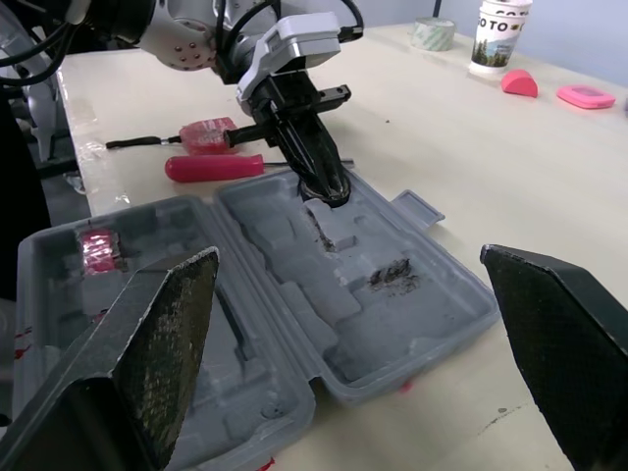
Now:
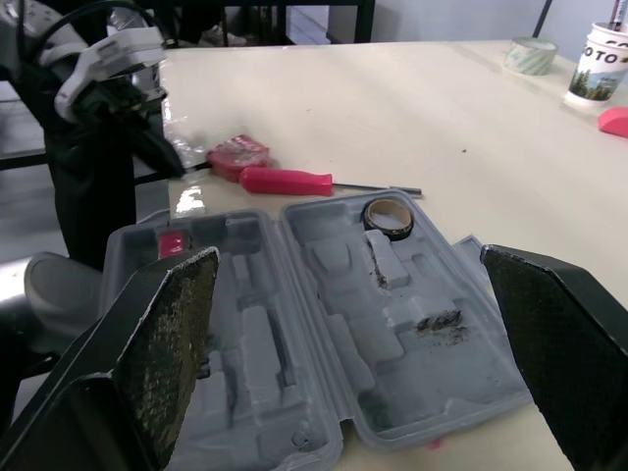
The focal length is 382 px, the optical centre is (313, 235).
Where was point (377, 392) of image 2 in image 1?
[341, 349]
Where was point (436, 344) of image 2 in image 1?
[391, 295]
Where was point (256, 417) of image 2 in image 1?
[219, 398]
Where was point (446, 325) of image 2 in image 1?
[398, 275]
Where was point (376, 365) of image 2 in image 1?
[336, 323]
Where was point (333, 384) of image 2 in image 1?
[295, 347]
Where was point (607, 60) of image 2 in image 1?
[500, 28]
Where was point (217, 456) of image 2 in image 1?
[181, 447]
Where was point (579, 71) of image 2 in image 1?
[478, 41]
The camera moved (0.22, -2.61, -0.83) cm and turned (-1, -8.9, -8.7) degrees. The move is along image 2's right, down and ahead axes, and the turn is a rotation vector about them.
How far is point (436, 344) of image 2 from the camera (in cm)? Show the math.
Match in image 1: (391, 295)
Lens distortion: small
Without the rotation = (391, 295) rotated by (1, 8.9, 8.7) degrees = (445, 307)
Disparity in y = 307 - 344 = -37 px
Pixels from centre = 307 - 235 = 72 px
Depth = (focal length * move down - pixels from centre * move ahead) / disparity = (382 * (-2.61) - 72 * (-0.83)) / (-37) = (-997.02 - (-59.76)) / (-37) = -937.26 / (-37) = 25.3 cm
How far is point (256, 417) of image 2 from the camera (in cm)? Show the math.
Match in image 1: (219, 398)
Lens distortion: small
Without the rotation = (219, 398) rotated by (1, 8.9, 8.7) degrees = (258, 374)
Disparity in y = 374 - 417 = -43 px
Pixels from centre = 374 - 235 = 139 px
Depth = (focal length * move down - pixels from centre * move ahead) / disparity = (382 * (-2.61) - 139 * (-0.83)) / (-43) = (-997.02 - (-115.37)) / (-43) = -881.65 / (-43) = 20.5 cm
